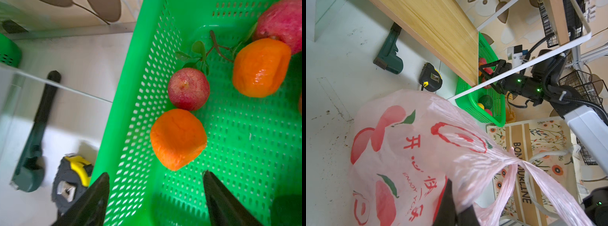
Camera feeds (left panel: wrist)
distance gripper fingertips→the small red apple at <188, 88> (cm)? -> 10.1 cm.
gripper to the green basket at <250, 153>: go left or go right? -> Right.
